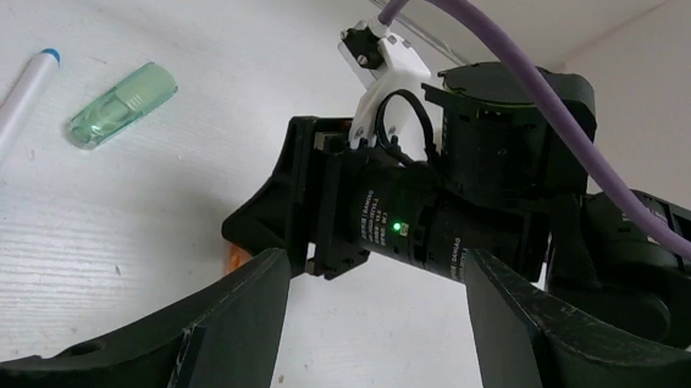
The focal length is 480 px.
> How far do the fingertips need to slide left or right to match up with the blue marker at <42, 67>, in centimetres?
20.3 cm to the left
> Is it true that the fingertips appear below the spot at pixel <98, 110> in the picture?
yes
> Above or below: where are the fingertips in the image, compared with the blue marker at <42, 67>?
below
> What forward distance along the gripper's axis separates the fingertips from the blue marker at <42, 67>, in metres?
approx. 0.161 m
